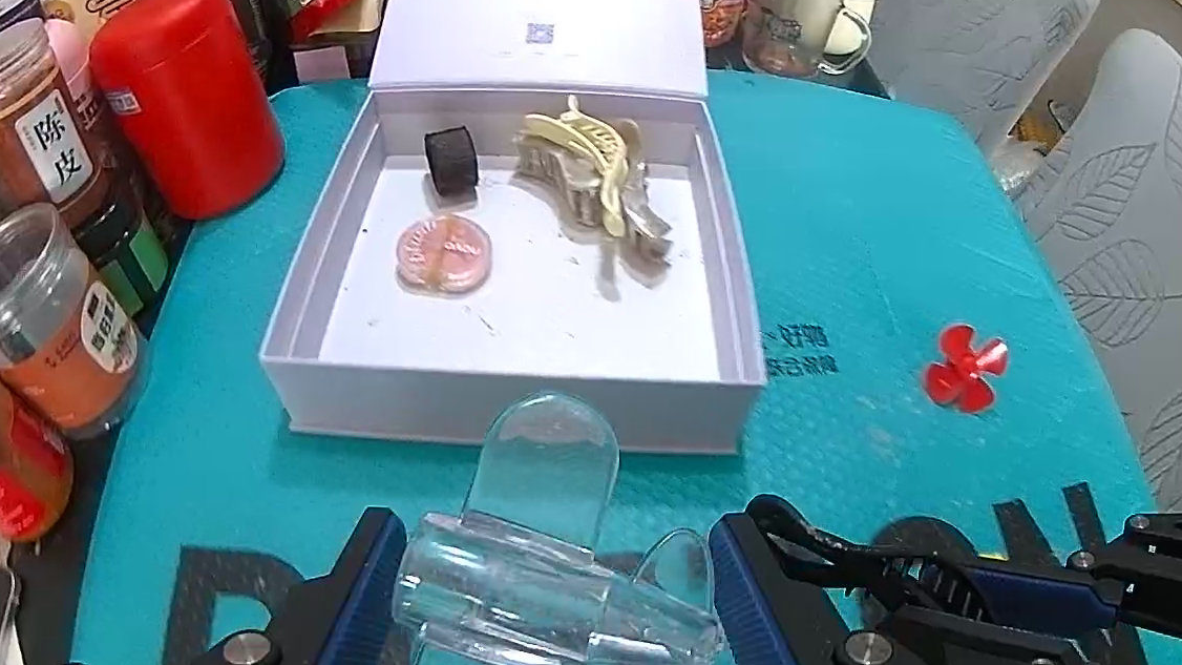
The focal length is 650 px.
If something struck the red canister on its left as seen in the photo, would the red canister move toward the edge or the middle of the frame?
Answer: the middle
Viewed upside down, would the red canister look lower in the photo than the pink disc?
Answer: yes
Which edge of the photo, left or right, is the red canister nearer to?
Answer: left
